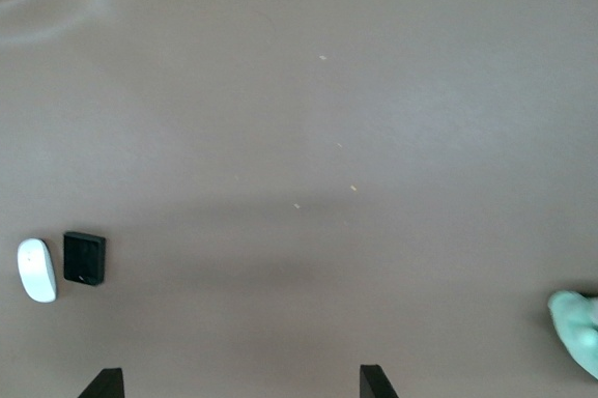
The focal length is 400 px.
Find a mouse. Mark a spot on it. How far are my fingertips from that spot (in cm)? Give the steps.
Where the fingertips would meet: pixel (242, 373), depth ≈ 16.4 cm
Mouse: pixel (37, 272), depth ≈ 68.5 cm
Forward = object depth - fingertip depth = 68.5 - 16.4 = 52.1 cm
Right of the fingertips ≈ -38.7 cm
Down from the fingertips ≈ 1.7 cm
Straight-line distance = sqrt(forward^2 + right^2 + down^2) = sqrt(52.1^2 + (-38.7)^2 + 1.7^2) = 64.9 cm
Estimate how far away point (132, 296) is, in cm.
66.9
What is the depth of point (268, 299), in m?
0.609
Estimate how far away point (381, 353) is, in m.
0.579
